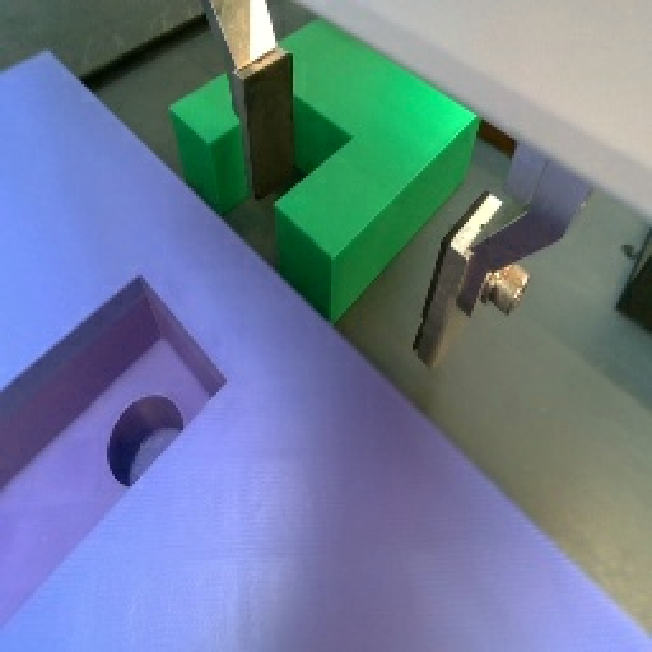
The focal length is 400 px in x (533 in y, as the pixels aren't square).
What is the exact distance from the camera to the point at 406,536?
71 millimetres

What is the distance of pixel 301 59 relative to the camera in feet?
0.644

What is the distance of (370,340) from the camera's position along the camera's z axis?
0.157 m

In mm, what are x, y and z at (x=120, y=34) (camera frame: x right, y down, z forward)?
(-119, -133, 238)

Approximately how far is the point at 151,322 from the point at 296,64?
0.132m

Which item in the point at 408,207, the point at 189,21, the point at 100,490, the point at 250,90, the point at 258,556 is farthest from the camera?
the point at 189,21

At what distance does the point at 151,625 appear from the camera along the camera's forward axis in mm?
64

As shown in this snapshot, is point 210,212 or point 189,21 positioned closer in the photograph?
point 210,212

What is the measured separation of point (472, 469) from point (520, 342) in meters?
0.096

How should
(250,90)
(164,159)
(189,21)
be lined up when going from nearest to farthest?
(250,90) < (164,159) < (189,21)

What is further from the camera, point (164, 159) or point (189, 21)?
point (189, 21)

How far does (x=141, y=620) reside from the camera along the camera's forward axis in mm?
65

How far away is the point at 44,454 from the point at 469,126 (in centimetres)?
18.1

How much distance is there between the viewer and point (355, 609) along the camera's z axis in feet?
0.216

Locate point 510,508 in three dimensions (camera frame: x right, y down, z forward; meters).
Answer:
(0.036, 0.025, 0.073)

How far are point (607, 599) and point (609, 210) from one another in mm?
177

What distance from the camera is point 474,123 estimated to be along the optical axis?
0.587 feet

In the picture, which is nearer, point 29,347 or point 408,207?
point 29,347

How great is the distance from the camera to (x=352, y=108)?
177 millimetres

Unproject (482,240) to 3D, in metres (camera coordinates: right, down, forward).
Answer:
(0.041, -0.017, 0.100)

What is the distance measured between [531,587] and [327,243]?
96 millimetres

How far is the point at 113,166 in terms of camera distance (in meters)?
0.118

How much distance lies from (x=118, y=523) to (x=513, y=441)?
0.405ft
